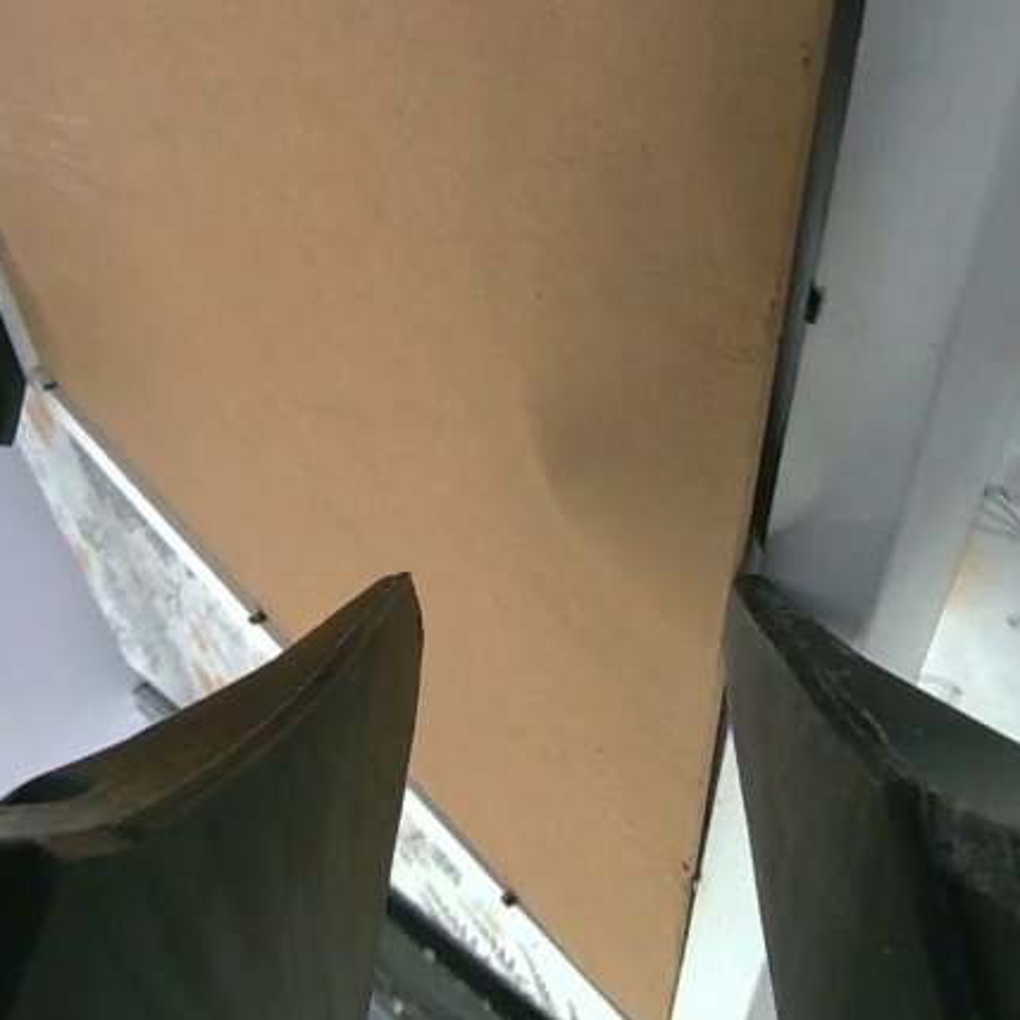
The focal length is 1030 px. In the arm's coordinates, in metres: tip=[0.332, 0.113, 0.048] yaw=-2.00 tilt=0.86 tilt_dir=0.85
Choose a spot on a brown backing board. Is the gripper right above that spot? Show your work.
Brown backing board: at (384, 129)
Where the gripper would land: (672, 530)
Error right in the picture ≈ -0.070 m
Error up in the picture ≈ 0.045 m
Picture right, in the arm's axes = (cos(yaw), sin(yaw)) = (cos(-2.00), sin(-2.00)) = (-0.416, -0.909)
Picture up, in the arm's axes = (-sin(yaw), cos(yaw)) = (0.909, -0.416)
Move = error right × picture right + error up × picture up = -0.070 × (-0.416, -0.909) + 0.045 × (0.909, -0.416) = (0.070, 0.045) m
Target = tip + move = (0.332, 0.113) + (0.070, 0.045) = (0.402, 0.158) m
Distance to move = √(0.070² + 0.045²) = 0.083 m
Lined up (within 0.02 m)? 0.083 ≥ 0.02, so no
